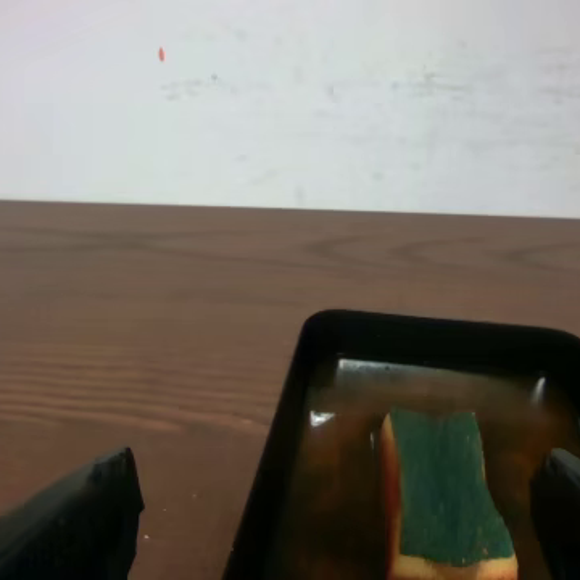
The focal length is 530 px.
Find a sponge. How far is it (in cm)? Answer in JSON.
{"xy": [450, 540], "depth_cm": 22.6}
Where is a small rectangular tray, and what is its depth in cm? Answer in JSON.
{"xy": [377, 361], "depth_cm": 36.8}
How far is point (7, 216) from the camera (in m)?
0.580
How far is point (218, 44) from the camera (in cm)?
51.7
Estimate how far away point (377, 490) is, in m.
0.279
